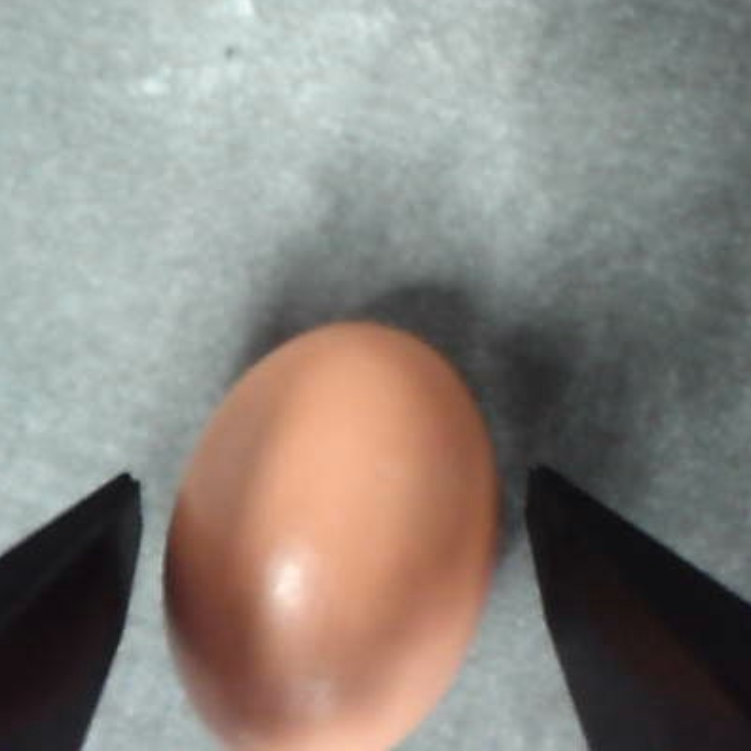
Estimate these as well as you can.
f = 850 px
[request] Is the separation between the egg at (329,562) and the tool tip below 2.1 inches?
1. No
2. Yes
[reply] 2
